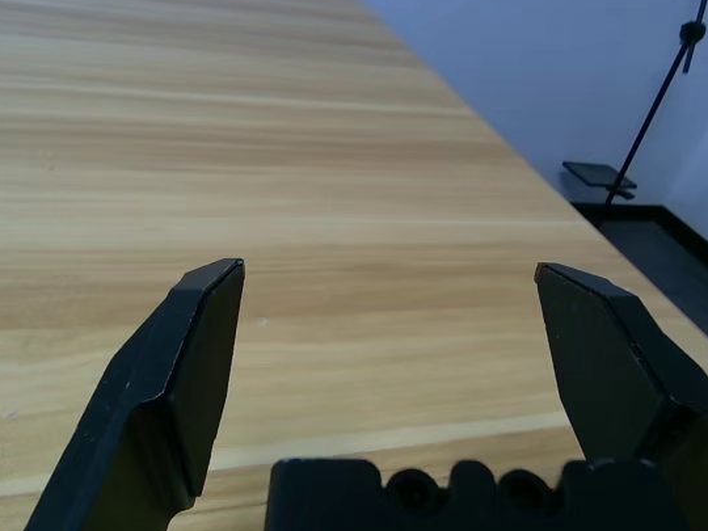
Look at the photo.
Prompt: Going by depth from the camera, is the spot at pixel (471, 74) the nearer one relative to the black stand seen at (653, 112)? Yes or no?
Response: Yes.

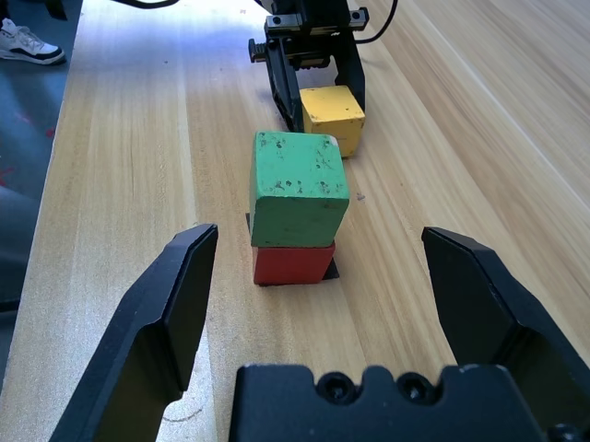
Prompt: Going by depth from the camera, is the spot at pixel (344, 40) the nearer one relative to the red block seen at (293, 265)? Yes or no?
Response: No.

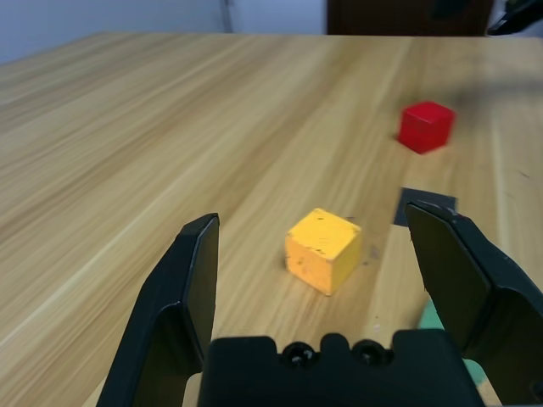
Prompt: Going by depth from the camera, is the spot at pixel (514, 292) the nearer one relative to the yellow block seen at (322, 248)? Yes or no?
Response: Yes.

